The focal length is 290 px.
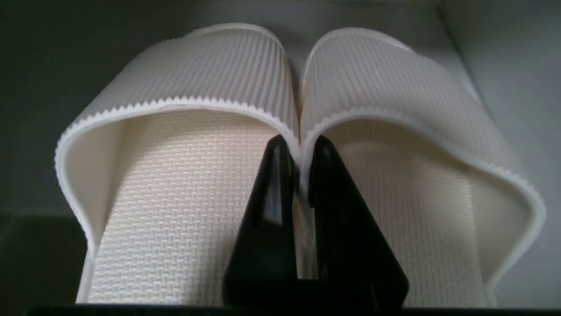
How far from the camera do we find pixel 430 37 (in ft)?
0.714

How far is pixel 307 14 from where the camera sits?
0.775ft

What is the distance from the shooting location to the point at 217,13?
0.241 metres

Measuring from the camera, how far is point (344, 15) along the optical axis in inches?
9.23

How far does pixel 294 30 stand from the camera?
22.8cm

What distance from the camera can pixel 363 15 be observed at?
233 mm
